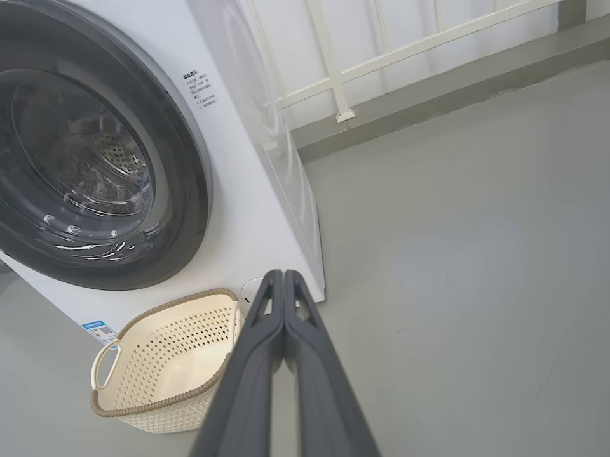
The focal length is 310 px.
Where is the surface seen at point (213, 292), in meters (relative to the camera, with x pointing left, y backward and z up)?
(0.184, -0.613, -0.130)

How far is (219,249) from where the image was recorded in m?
0.558

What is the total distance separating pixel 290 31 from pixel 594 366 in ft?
3.837

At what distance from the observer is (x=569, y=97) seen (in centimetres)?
95.4

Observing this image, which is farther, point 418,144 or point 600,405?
point 418,144

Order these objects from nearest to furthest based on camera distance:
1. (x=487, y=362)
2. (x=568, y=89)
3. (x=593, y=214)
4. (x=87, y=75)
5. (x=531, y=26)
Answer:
(x=87, y=75) < (x=487, y=362) < (x=593, y=214) < (x=568, y=89) < (x=531, y=26)

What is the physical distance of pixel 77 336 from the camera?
86.8 cm

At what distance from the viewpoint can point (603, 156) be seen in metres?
0.718

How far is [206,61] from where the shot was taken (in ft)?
1.245

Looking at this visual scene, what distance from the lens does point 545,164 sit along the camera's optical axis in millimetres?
770

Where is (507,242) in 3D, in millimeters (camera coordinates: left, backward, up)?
(-386, -630, -26)

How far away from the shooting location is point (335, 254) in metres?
0.778

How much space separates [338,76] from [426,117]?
35.0cm

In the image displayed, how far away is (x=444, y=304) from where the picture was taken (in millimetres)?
567

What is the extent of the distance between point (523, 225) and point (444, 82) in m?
0.774

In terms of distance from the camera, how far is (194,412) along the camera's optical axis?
466mm

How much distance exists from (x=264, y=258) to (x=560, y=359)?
0.454 meters

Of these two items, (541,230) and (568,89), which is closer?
(541,230)

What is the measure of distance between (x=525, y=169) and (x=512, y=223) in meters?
0.200

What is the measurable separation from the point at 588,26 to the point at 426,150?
758mm

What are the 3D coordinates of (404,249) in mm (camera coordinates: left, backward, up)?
(-217, -710, -47)

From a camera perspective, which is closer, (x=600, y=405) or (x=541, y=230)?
(x=600, y=405)

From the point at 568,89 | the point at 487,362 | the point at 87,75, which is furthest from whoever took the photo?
the point at 568,89
